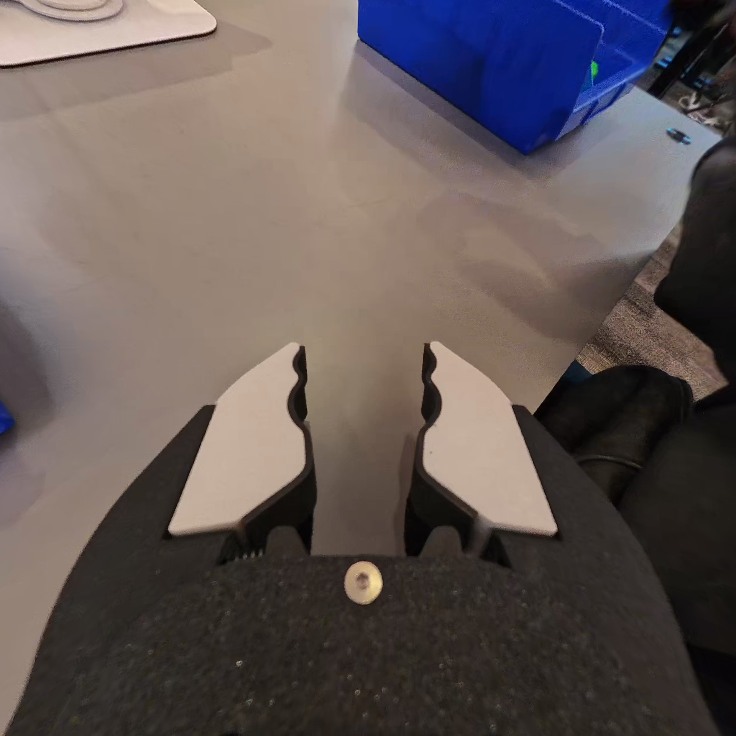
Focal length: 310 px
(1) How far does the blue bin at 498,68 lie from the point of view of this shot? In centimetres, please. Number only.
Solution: 29.9
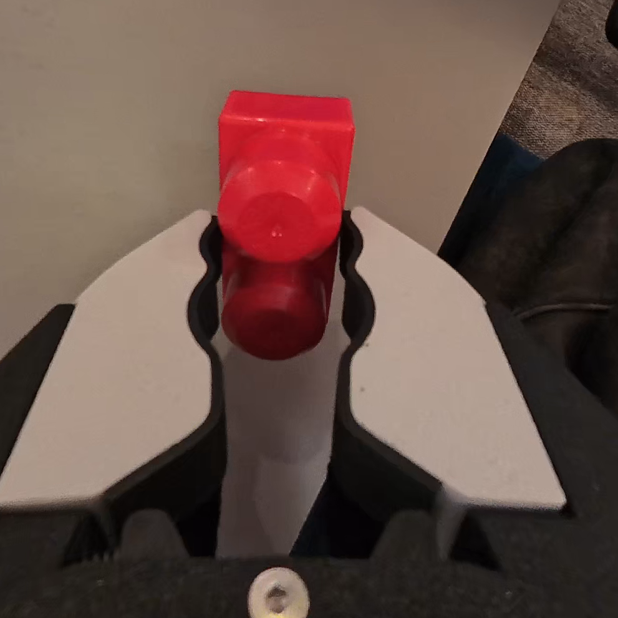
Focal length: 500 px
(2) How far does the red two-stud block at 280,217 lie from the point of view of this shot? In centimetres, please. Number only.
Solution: 10.3
